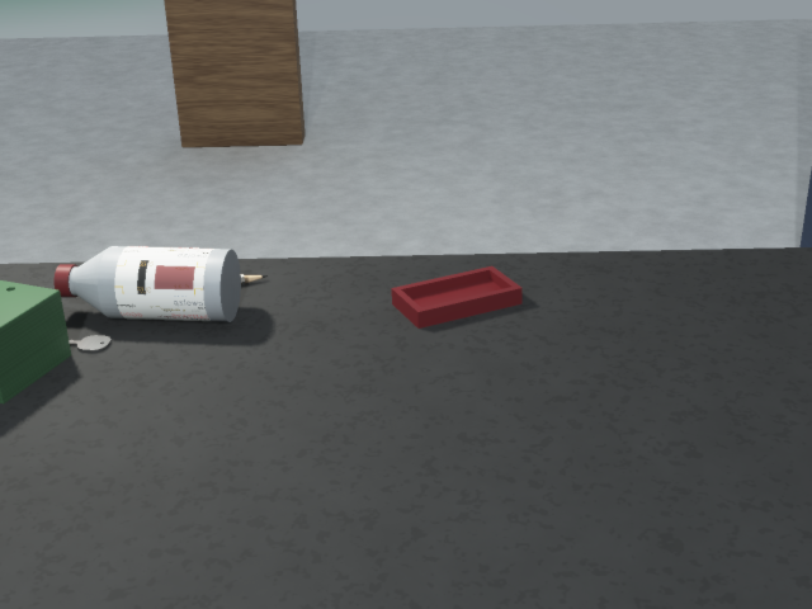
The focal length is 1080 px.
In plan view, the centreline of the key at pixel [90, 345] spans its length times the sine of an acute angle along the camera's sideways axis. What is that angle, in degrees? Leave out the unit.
79
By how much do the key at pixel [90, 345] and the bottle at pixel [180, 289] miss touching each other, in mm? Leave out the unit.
23
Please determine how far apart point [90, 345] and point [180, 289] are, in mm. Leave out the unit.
90
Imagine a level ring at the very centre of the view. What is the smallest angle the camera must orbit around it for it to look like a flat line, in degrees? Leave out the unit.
26
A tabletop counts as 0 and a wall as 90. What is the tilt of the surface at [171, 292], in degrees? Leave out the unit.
78
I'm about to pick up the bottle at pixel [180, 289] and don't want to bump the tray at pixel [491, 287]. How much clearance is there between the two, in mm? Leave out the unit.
139
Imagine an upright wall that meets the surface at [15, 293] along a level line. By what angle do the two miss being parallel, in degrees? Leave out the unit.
88
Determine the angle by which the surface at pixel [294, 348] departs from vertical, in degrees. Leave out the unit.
90
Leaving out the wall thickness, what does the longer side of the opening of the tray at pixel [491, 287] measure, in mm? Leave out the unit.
92
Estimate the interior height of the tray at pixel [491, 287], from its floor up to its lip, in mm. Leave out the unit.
10
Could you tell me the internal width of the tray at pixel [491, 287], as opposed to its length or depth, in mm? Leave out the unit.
43
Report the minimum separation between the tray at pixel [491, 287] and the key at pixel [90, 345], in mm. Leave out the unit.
252
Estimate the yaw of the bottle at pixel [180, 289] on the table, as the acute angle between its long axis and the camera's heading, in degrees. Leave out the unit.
82
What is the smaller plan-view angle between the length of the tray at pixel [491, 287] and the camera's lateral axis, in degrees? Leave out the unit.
25
